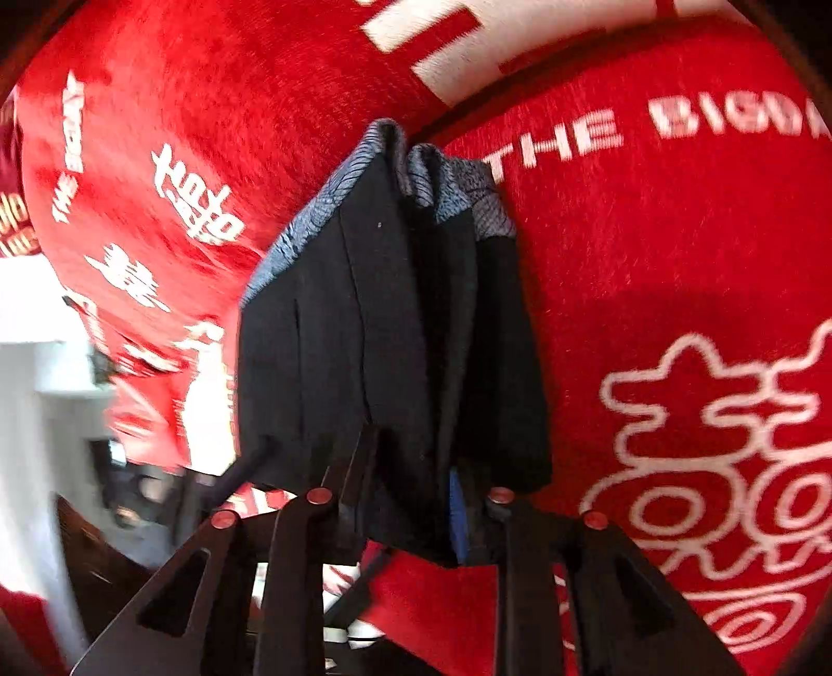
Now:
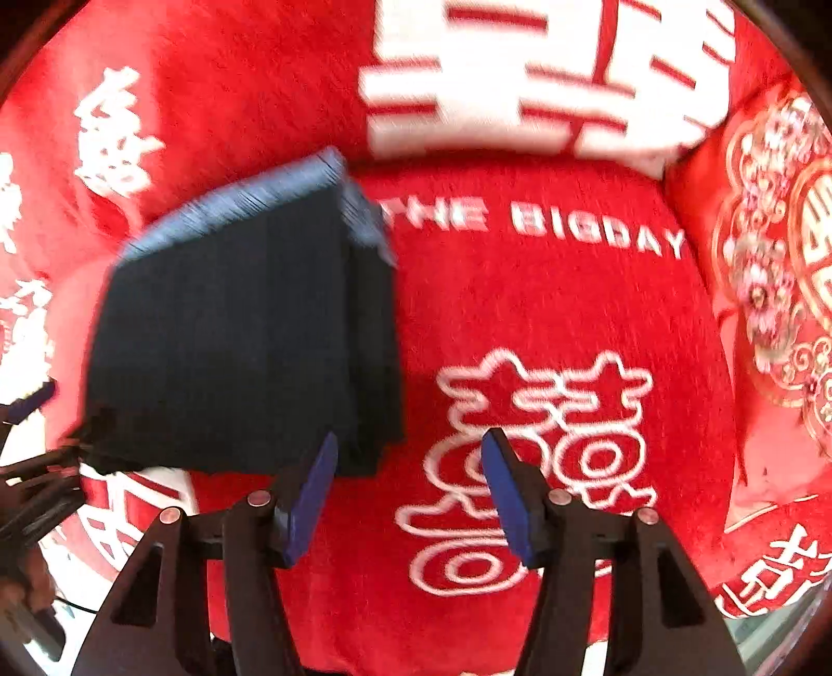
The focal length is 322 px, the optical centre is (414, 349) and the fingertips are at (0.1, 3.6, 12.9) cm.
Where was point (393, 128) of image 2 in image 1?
[446, 64]
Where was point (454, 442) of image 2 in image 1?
[620, 484]
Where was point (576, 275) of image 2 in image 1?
[759, 186]
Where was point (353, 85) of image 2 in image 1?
[364, 44]
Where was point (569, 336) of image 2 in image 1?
[774, 291]
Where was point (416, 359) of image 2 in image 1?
[572, 362]
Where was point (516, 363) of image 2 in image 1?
[707, 351]
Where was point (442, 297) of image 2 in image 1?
[590, 258]
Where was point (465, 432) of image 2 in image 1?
[636, 469]
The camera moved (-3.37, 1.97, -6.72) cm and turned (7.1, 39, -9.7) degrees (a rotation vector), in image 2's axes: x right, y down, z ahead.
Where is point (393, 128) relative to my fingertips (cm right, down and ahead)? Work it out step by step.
Match in image 1: (446, 64)
Lens distortion: too large to triangulate
Depth by eye ~ 21.1 cm
Right of the camera ~ -1.7 cm
Down from the camera ~ -17.6 cm
Offset = (right, down, depth) - fingertips = (-1.7, -17.6, 21.1) - (0.1, 3.6, 12.9) = (-1.8, -21.2, 8.2) cm
Would closing now pinch that exact spot? no
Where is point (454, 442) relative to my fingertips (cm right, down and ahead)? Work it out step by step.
Match in image 1: (620, 484)
Lens distortion: too large to triangulate
Depth by eye ~ 19.5 cm
Right of the camera ~ 2.5 cm
Down from the camera ~ 5.8 cm
Offset = (right, down, depth) - fingertips = (2.5, 5.8, 19.5) - (0.1, 3.6, 12.9) = (2.4, 2.2, 6.6) cm
Would closing now pinch that exact spot? no
